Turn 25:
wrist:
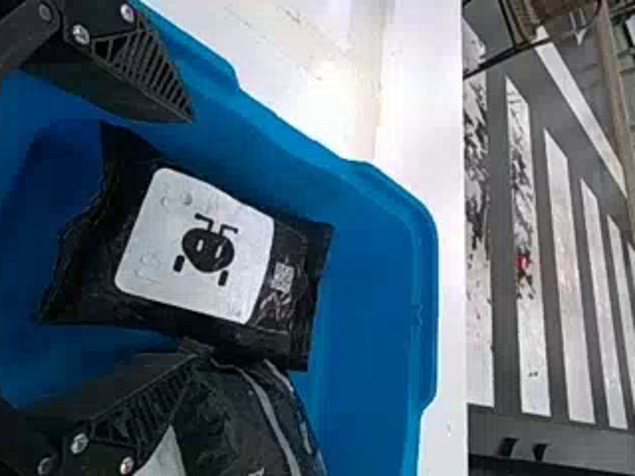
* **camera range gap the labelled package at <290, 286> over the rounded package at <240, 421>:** 3.8cm
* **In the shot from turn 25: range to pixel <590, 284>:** 343.8cm
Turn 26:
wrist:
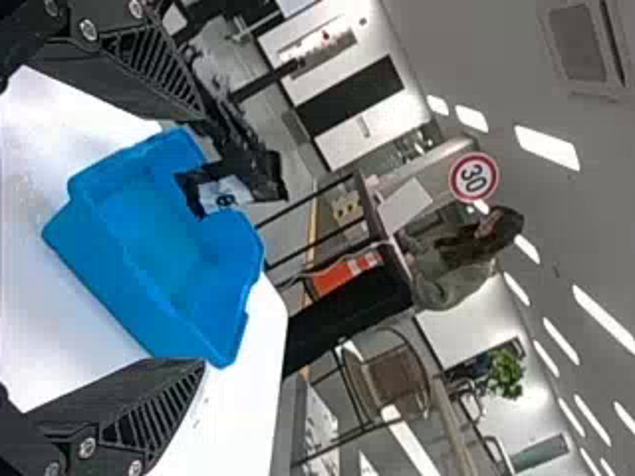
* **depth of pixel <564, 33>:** 281.6cm
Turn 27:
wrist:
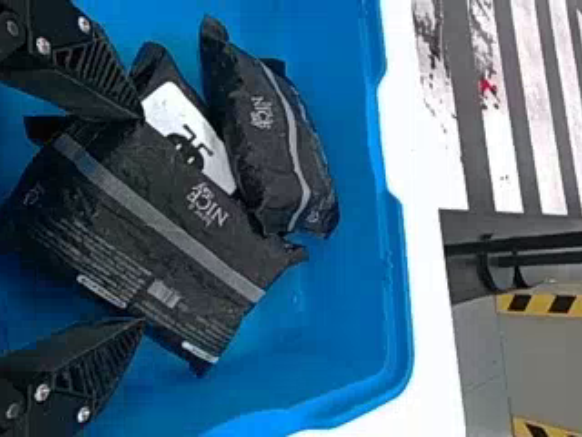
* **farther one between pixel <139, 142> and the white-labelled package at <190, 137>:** the white-labelled package at <190, 137>
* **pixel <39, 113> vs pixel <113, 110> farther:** pixel <39, 113>
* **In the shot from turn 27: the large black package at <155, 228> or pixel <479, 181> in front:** the large black package at <155, 228>
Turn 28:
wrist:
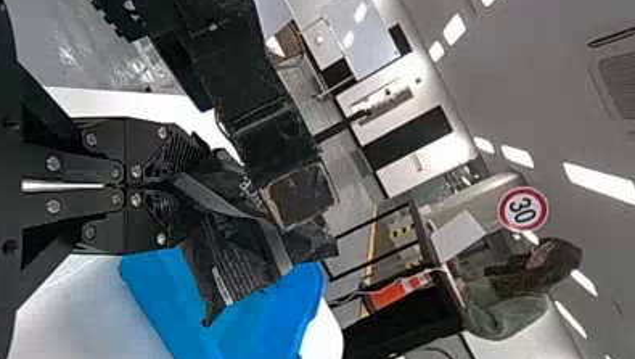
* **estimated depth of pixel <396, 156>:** 601.9cm
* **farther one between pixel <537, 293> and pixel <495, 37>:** pixel <495, 37>
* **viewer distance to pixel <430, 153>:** 593.7cm
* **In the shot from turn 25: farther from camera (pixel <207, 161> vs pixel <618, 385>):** pixel <618, 385>
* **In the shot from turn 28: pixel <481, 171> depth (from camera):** 587.1cm
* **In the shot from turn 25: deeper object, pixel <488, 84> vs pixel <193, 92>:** pixel <488, 84>
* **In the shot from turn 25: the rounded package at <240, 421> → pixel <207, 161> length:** 12.8cm
